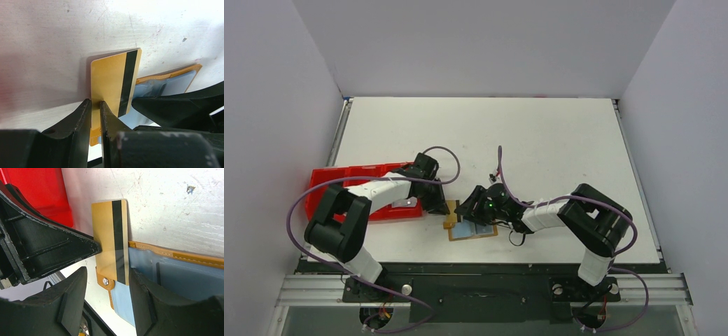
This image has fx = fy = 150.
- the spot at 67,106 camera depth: 6 inches
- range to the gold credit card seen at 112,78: 6 inches
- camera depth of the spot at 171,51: 7 inches
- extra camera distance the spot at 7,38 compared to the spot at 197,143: 2 inches
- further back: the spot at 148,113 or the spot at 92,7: the spot at 148,113
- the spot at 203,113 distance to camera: 7 inches
